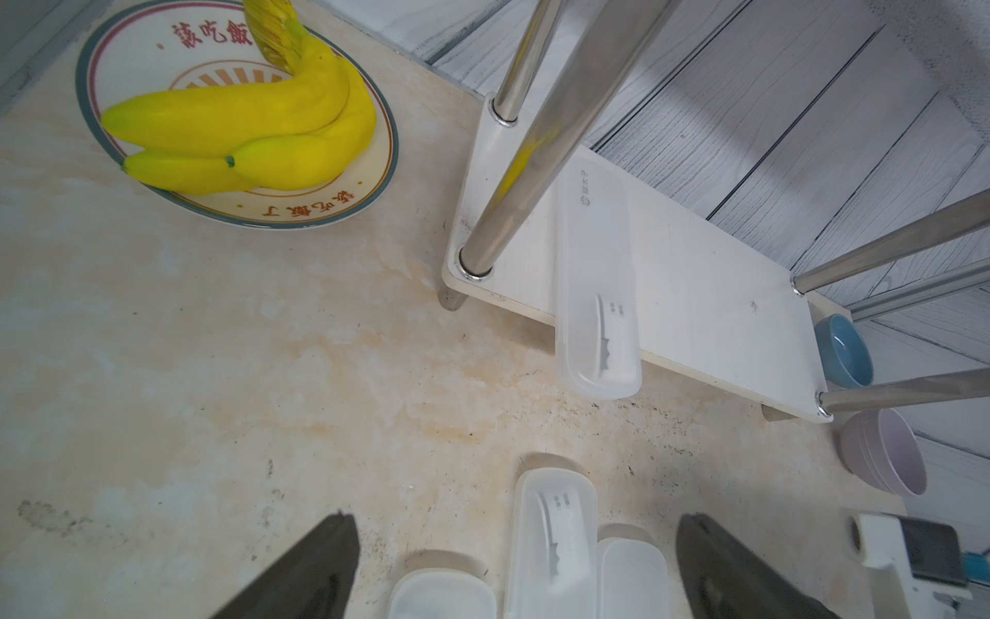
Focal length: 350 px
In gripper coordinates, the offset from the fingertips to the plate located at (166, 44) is 25.3cm left, 14.8cm up and 25.8cm forward.
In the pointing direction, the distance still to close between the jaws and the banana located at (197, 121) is 16.6cm.
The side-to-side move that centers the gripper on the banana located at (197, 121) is 17.8cm left.
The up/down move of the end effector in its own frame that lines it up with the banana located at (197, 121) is 9.8cm up.
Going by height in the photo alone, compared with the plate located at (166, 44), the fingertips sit lower.
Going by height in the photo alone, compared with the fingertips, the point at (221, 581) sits lower.
